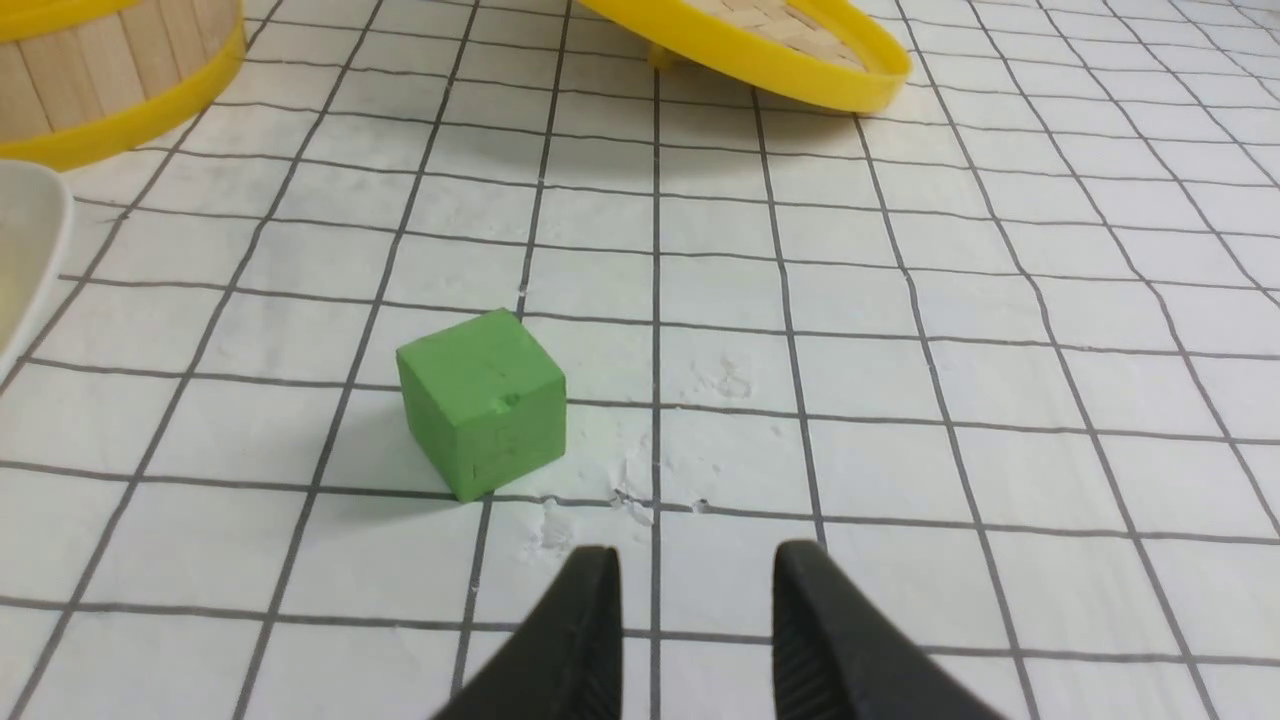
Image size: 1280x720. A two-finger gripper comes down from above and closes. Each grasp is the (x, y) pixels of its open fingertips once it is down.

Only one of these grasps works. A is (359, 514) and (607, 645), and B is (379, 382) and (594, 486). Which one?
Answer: B

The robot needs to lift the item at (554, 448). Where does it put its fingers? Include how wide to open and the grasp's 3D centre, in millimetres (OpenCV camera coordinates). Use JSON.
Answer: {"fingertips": [[393, 471], [567, 391]], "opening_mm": 57, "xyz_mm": [-50, 15, 263]}

